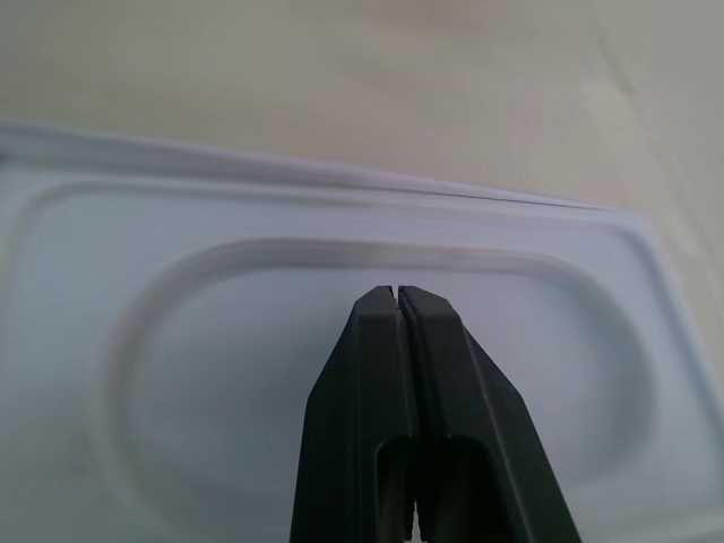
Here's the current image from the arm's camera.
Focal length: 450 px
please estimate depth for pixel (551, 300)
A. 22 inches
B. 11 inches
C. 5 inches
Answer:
C
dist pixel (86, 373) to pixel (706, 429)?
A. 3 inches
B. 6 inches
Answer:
B
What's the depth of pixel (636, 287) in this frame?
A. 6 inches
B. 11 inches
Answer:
A
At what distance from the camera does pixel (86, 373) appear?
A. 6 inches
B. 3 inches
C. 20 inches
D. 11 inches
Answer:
B
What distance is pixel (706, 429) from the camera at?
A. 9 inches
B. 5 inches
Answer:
B
